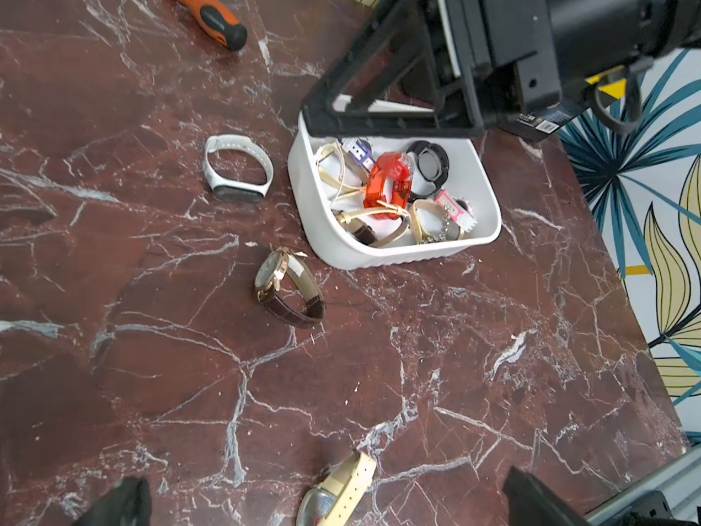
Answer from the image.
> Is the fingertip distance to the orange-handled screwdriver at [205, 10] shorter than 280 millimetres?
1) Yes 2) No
2)
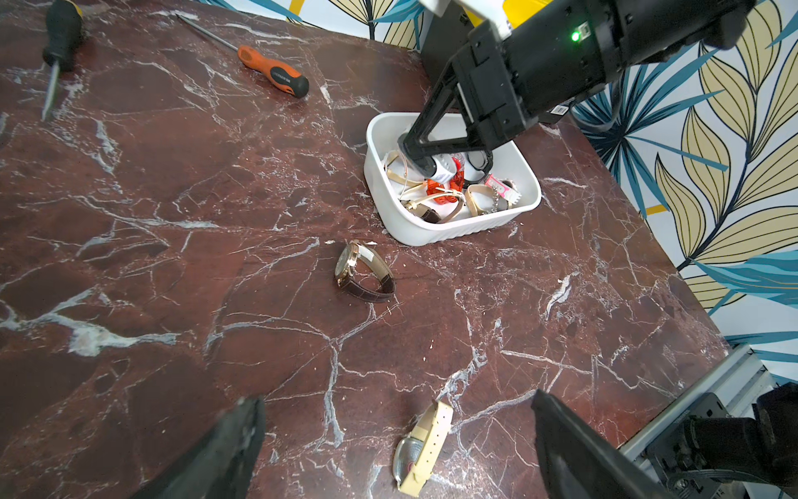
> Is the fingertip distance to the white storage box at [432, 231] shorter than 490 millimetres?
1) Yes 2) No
1)
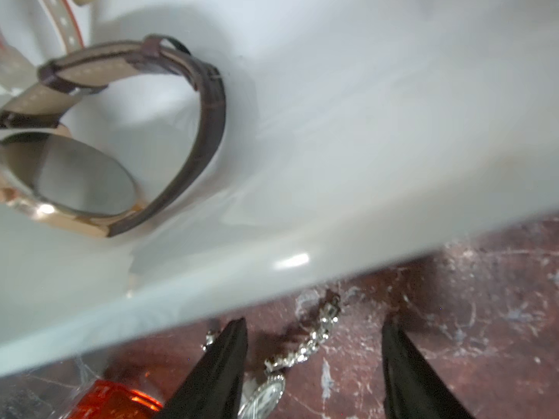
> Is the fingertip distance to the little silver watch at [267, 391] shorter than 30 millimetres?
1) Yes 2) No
2)
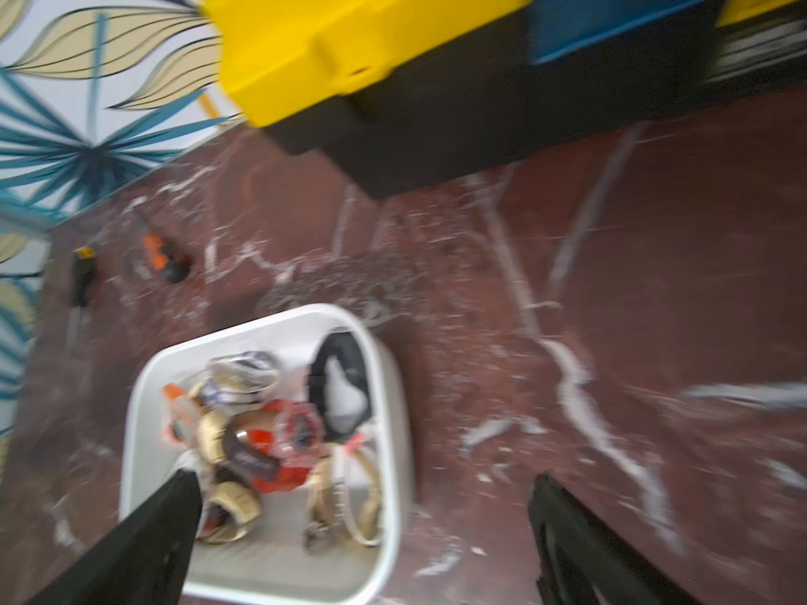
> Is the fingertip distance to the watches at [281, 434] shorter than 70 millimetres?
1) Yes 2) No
2)
